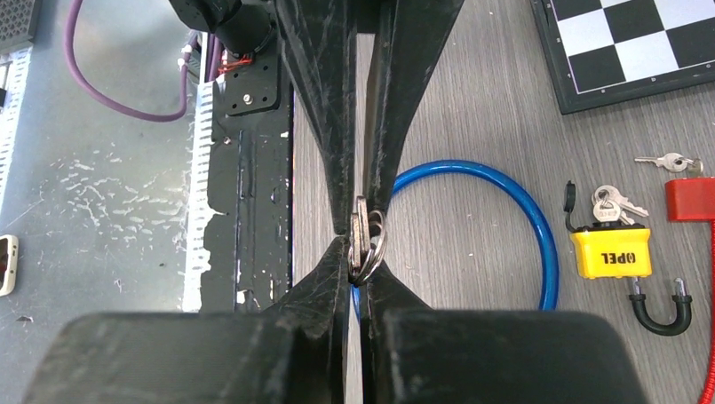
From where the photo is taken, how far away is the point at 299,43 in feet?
0.315

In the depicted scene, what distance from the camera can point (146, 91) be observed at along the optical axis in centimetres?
51.0

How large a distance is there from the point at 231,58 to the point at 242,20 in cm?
5.7

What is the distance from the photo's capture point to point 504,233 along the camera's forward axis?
1.069ft

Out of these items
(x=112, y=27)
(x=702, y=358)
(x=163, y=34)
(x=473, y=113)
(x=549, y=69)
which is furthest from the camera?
(x=112, y=27)

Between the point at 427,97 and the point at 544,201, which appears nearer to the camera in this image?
the point at 544,201

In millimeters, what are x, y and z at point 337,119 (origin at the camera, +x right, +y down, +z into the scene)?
(-6, -23, 107)

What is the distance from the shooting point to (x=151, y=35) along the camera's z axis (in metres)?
0.534

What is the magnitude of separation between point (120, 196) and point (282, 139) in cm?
23.0

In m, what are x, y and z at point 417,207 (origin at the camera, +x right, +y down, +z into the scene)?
(0.055, 0.005, 0.356)

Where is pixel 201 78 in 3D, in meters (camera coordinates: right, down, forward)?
(-0.196, -0.155, 0.484)

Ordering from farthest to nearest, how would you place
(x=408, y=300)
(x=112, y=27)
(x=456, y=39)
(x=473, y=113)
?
1. (x=112, y=27)
2. (x=456, y=39)
3. (x=473, y=113)
4. (x=408, y=300)

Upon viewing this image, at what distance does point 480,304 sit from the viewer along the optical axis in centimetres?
31.9

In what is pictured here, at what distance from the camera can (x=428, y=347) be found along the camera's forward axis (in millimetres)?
32

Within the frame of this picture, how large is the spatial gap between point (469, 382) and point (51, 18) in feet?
2.738

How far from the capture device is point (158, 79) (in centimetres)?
50.8

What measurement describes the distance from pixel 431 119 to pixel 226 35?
9.43 inches

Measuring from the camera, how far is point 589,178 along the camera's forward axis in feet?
1.028

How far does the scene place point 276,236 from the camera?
0.398 metres

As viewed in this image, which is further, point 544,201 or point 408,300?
point 544,201

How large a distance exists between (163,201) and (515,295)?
394 mm

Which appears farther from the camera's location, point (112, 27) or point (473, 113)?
point (112, 27)

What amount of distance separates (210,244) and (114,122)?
24.7 cm
